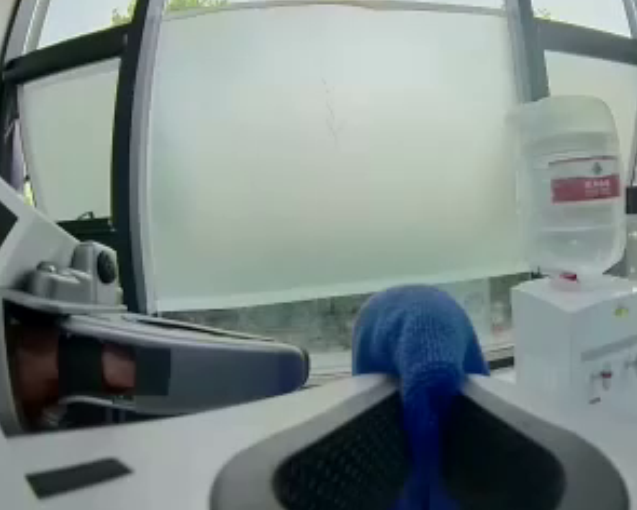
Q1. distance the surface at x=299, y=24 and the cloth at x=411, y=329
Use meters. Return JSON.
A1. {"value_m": 1.53}

